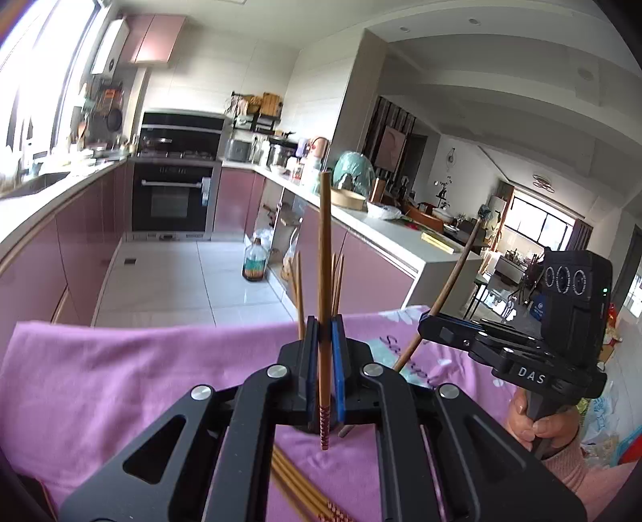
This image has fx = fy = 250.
dist the spot at (472, 145) to the spot at (472, 329), in meters?
Estimated: 5.81 metres.

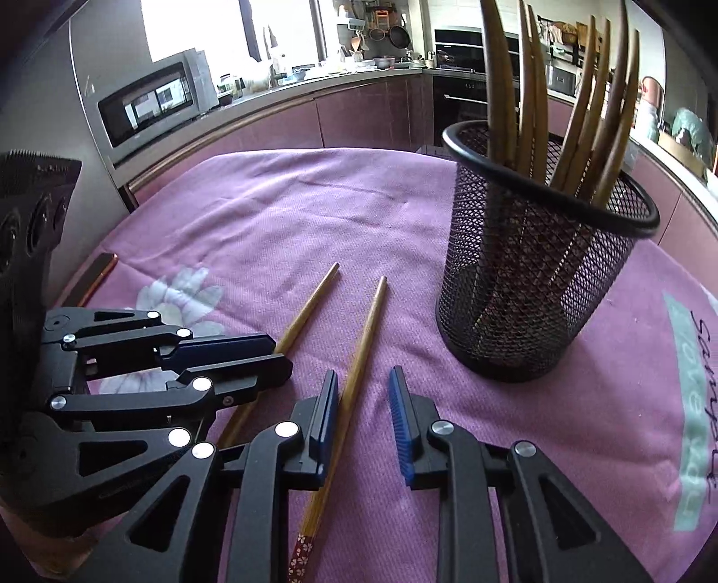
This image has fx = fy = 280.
dist the spot at (454, 440) to the spot at (443, 255), in meters?
Estimated: 0.13 metres.

